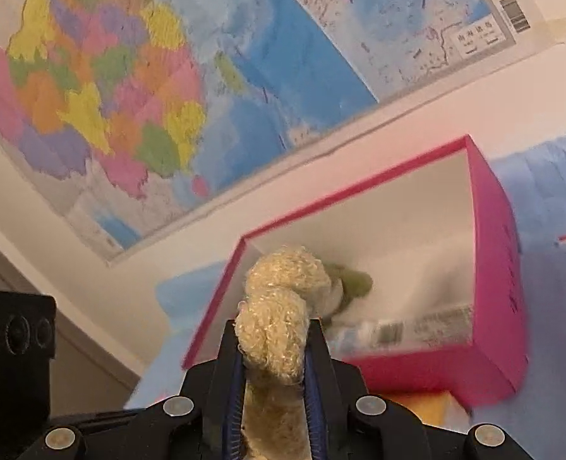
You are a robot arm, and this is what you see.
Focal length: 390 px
Give me the range from the camera to the wall map near x=177, y=41.
A. 0.584m B. 0.356m
B.
What is the direct line distance between the point at x=148, y=281 and the wall map near x=177, y=41?
A. 0.608m B. 0.422m
A.
Compute the depth of the point at x=148, y=281 in camera coordinates.
A. 0.409m B. 0.840m
B.
checking depth order, the point at x=554, y=10 or the point at x=261, y=60 nearer the camera?
A. the point at x=261, y=60 B. the point at x=554, y=10
B.
How much farther than the point at x=424, y=363 is the point at x=369, y=70 from the camera?
A. 0.218m B. 0.113m
B.
What's the z-distance of the point at x=505, y=245 from the camera?
A. 0.393m B. 0.246m
B.
